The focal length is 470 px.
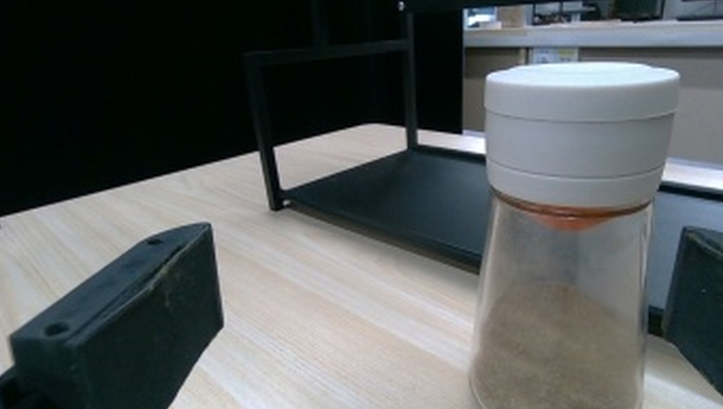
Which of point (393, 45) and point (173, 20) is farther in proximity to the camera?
point (173, 20)

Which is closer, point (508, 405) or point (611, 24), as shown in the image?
point (508, 405)

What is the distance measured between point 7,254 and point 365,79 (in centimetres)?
130.8

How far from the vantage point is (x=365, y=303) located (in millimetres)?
276

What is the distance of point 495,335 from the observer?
0.172m

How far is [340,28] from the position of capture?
1.594 metres

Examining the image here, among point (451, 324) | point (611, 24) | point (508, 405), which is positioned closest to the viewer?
point (508, 405)

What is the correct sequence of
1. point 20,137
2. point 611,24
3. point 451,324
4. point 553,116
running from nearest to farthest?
point 553,116 < point 451,324 < point 20,137 < point 611,24

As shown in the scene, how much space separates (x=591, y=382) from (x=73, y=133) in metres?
1.333

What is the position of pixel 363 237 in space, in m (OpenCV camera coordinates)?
(0.002, 0.026, 0.361)

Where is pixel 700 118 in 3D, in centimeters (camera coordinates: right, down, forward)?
(105.3, -26.9, 135.8)

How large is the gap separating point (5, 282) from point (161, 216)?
0.406 feet

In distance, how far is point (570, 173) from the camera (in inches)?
5.37

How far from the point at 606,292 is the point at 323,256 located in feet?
0.712

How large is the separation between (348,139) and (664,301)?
48.7 cm

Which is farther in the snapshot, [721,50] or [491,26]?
[491,26]

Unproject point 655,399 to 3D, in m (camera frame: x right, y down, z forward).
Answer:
(0.125, 0.083, 0.186)

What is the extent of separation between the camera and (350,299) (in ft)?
0.921

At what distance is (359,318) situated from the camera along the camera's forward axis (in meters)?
0.262

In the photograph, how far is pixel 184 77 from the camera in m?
1.355

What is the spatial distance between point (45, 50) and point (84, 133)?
203 mm

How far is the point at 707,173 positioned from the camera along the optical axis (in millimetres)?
428

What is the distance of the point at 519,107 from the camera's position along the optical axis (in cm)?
13.8
